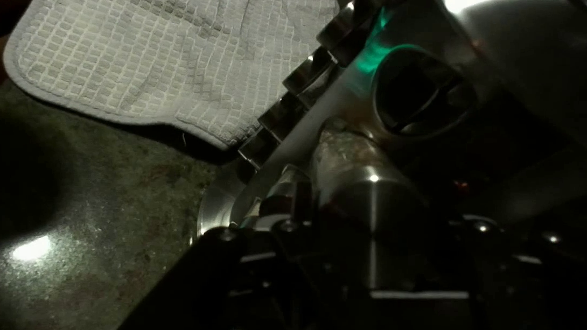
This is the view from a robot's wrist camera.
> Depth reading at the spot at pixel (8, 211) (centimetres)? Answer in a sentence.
Its depth is about 34.9 cm.
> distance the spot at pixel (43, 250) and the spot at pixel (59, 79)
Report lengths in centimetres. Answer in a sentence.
That's roughly 18.3 cm.
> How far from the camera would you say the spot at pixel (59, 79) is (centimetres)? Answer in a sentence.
The spot at pixel (59, 79) sits about 41.9 cm away.
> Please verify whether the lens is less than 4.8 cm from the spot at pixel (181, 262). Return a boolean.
False
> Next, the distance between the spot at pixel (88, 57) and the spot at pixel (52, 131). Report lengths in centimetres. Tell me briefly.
10.0 cm
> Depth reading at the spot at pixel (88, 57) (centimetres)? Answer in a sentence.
It's roughly 44.6 cm from the lens.
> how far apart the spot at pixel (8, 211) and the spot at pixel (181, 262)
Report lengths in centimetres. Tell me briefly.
~33.0 cm
